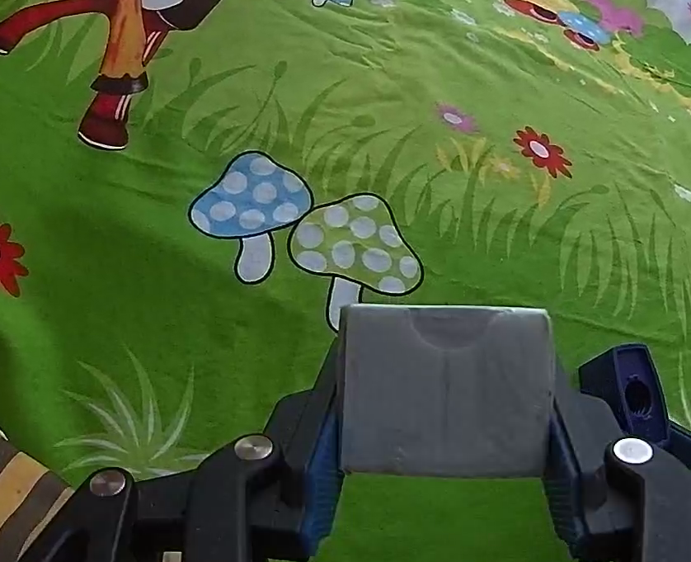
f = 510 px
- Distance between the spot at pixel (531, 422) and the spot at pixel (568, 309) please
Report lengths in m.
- 0.162 m
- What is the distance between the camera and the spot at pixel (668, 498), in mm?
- 60 mm
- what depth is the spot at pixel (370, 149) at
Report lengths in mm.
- 246 mm
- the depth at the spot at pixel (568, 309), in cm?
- 23.3 cm
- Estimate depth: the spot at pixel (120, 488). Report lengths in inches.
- 3.0 in
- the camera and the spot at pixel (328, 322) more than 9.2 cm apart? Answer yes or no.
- yes
